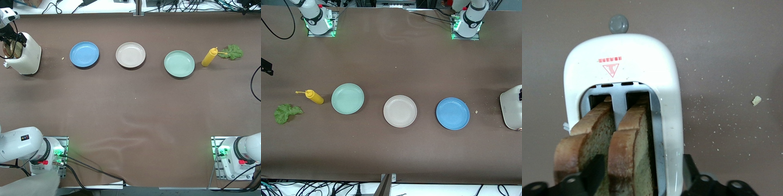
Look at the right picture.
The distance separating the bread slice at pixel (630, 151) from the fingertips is 0.051 m.
